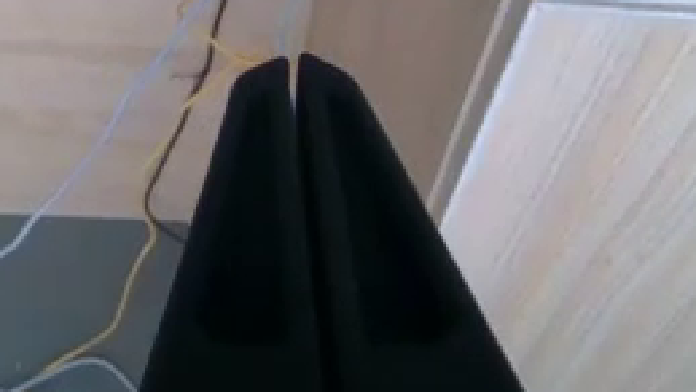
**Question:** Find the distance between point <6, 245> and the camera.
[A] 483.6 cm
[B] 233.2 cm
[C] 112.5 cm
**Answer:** [C]

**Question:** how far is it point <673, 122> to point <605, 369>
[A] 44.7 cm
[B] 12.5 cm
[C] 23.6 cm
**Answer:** [C]

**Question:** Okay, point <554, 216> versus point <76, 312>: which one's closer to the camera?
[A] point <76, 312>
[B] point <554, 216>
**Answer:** [B]

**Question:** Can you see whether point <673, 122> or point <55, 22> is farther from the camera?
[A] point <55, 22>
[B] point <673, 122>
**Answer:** [A]

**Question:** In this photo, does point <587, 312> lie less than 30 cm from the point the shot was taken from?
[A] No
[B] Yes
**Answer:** [A]

